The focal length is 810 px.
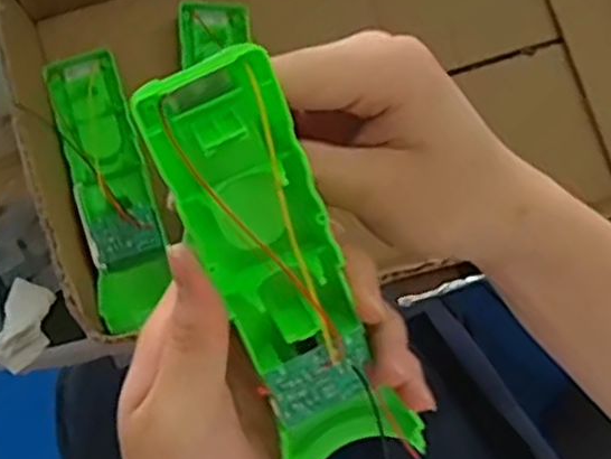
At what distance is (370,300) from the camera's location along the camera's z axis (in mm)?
270

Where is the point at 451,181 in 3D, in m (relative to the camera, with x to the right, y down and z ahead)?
(0.049, -0.016, 0.276)

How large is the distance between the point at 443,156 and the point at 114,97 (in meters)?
0.258

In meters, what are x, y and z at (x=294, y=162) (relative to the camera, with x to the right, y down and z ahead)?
(-0.003, -0.020, 0.248)

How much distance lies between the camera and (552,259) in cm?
30.8

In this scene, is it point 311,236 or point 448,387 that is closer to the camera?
point 311,236

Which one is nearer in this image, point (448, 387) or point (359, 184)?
point (359, 184)

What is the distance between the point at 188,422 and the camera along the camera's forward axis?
0.808 ft

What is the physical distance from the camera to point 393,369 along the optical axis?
0.273 m

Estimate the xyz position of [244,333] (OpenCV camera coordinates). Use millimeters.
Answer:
(-20, 34, 261)

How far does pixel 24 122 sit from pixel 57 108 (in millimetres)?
58

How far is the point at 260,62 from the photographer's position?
0.232 metres

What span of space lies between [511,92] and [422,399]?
28.0 cm

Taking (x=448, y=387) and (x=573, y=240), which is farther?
(x=448, y=387)

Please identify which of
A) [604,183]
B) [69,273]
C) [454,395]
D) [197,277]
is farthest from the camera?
[454,395]

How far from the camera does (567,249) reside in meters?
0.308

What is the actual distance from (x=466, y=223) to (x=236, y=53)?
104 mm

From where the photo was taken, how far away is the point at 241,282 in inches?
9.95

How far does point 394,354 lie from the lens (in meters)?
0.274

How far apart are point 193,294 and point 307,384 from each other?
5.3cm

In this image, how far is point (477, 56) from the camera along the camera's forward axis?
503 millimetres

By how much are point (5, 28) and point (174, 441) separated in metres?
0.274

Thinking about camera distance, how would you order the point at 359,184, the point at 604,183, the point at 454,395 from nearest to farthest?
the point at 359,184 → the point at 604,183 → the point at 454,395
